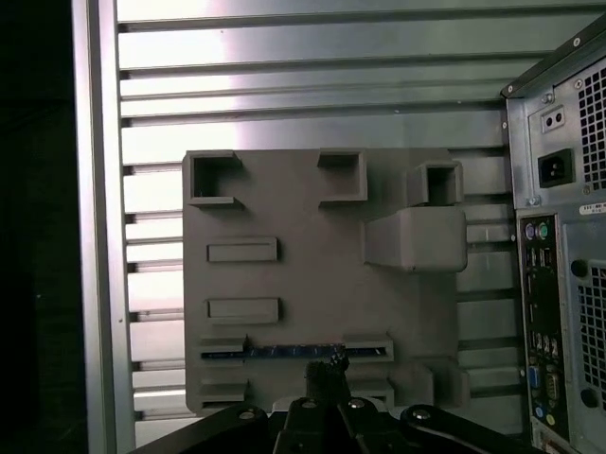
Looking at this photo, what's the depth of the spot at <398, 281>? roughly 300 millimetres
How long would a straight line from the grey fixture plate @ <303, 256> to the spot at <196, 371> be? roughly 123 millimetres
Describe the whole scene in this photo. A grey fixture with raised holders and slots lies on a ribbed, shiny metal surface, seen from above. Part of a computer's back panel, with ports and vent holes, shows on the right. Dark gripper parts reach in from the bottom edge, and the area on the far left is nearly black.
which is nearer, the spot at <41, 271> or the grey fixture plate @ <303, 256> the grey fixture plate @ <303, 256>
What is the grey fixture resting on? The grey fixture is resting on a ribbed metal surface.
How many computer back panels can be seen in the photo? There is one computer back panel.
